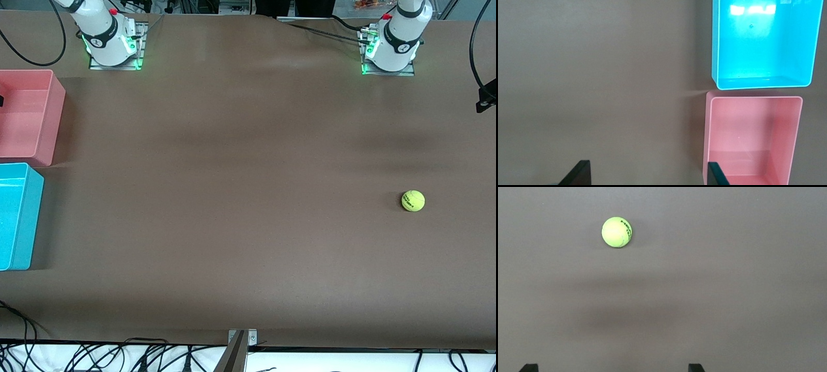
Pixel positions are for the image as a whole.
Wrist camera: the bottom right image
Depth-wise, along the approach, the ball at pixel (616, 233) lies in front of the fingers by 381 millimeters.
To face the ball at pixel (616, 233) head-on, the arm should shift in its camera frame up.
